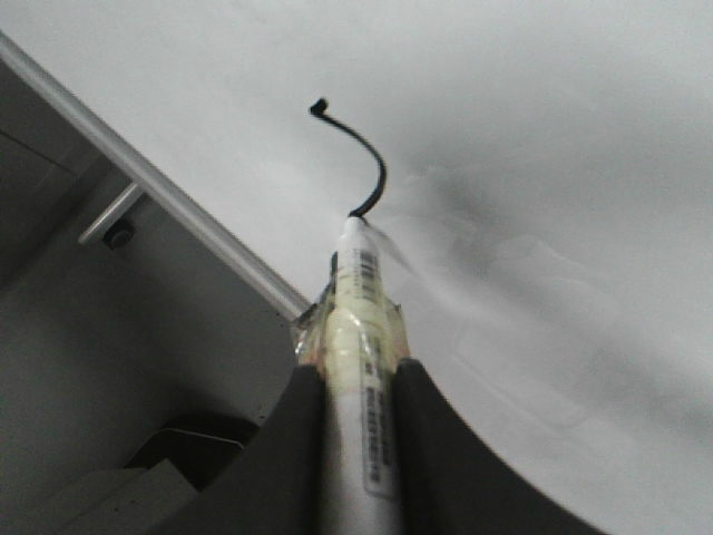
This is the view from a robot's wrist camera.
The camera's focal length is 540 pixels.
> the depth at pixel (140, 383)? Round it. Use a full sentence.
Pixel (140, 383) appears at a camera distance of 112 centimeters.
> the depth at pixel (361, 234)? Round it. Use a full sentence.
Pixel (361, 234) appears at a camera distance of 15 centimeters.
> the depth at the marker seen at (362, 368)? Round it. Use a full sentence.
The marker seen at (362, 368) appears at a camera distance of 11 centimeters.
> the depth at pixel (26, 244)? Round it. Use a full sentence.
Pixel (26, 244) appears at a camera distance of 116 centimeters.
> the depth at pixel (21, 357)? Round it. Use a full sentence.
Pixel (21, 357) appears at a camera distance of 118 centimeters.
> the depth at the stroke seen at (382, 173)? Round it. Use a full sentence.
The stroke seen at (382, 173) appears at a camera distance of 16 centimeters.
